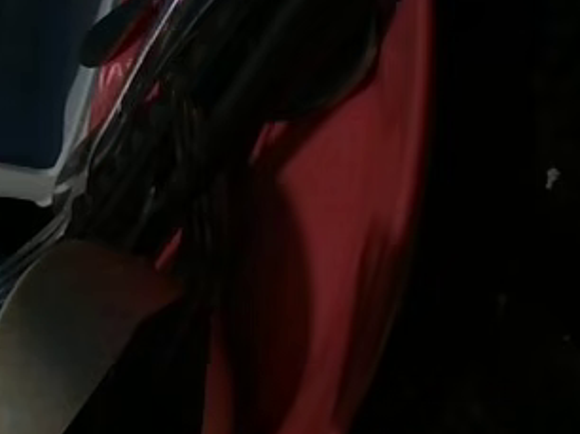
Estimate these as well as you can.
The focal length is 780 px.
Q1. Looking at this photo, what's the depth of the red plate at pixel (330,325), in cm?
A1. 13.4

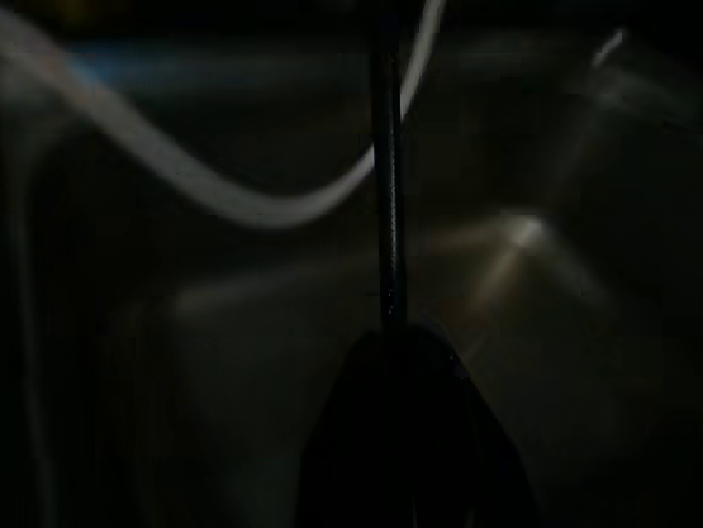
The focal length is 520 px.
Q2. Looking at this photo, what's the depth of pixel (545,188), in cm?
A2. 44.8

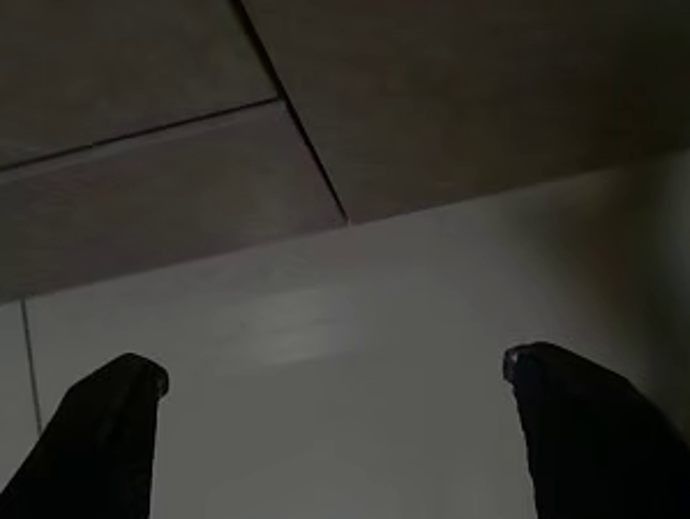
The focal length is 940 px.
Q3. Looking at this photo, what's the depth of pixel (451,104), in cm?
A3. 44.5

